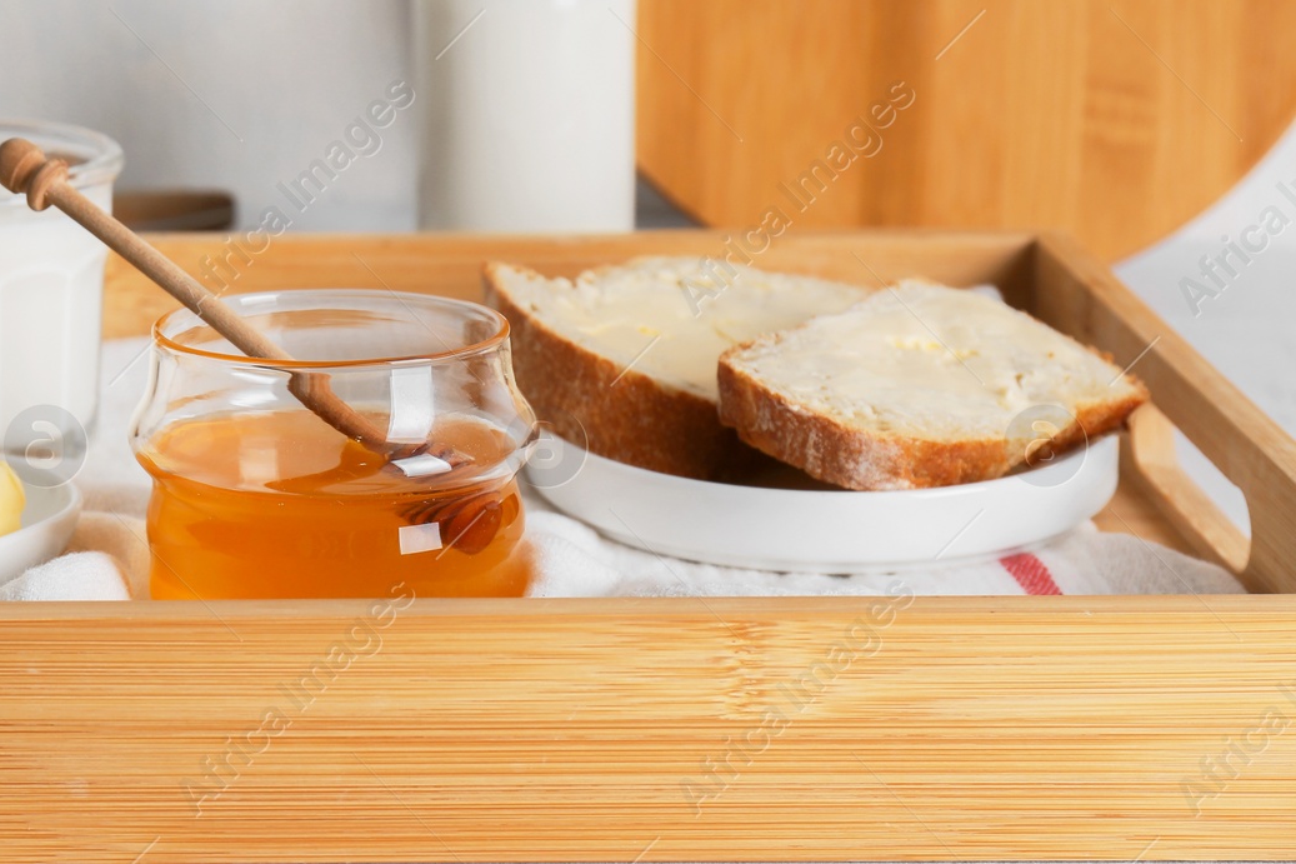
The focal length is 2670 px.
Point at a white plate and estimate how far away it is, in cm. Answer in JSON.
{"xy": [822, 514], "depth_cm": 61.4}
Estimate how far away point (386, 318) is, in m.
0.634
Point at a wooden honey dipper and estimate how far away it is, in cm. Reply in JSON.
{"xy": [243, 336], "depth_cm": 60.2}
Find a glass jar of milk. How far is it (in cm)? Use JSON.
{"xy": [523, 33], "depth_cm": 84.6}
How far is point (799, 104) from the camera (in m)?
0.938
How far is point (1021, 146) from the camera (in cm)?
93.4
